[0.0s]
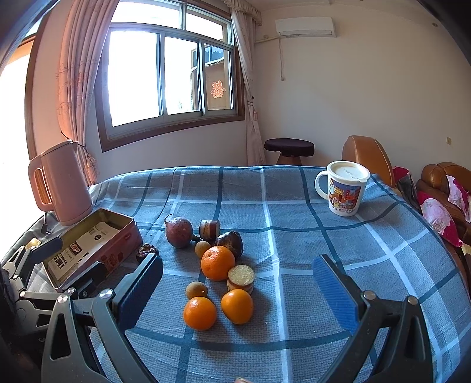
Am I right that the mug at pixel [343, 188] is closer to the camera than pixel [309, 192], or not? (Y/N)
Y
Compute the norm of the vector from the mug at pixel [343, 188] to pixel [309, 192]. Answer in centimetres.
10.7cm
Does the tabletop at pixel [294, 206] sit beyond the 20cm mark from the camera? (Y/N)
Y
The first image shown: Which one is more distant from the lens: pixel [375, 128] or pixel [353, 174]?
pixel [375, 128]
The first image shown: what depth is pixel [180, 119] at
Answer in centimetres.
152.3cm
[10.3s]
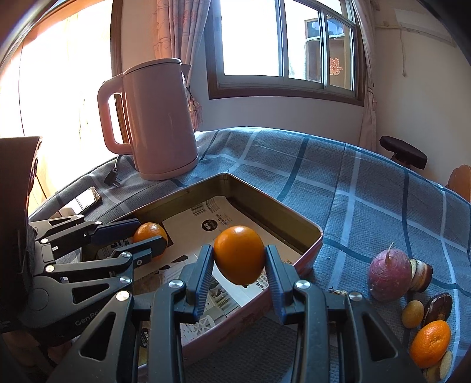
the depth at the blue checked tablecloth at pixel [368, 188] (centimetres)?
24.0cm
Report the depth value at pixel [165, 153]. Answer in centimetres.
30.9cm
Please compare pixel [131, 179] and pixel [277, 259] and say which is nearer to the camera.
pixel [277, 259]
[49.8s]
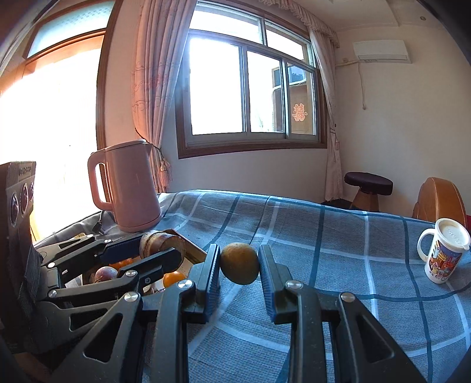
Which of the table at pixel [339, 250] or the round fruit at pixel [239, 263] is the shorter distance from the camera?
the round fruit
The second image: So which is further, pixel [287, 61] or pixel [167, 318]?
pixel [287, 61]
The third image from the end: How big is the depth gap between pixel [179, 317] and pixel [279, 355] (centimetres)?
4.7cm
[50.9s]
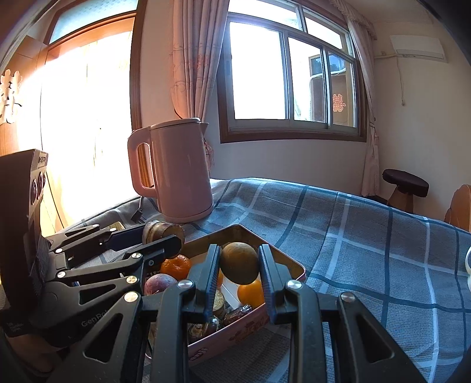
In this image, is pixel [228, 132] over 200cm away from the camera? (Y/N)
N
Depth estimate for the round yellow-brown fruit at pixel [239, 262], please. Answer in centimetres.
10.6cm
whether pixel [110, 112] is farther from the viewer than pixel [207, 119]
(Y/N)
Y
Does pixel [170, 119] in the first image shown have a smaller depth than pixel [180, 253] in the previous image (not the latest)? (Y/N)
N
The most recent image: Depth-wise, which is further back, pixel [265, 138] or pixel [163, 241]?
pixel [265, 138]
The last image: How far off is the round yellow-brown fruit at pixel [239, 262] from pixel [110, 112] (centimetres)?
208.7cm
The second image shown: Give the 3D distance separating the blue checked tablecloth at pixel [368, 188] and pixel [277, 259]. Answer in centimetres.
24.7cm
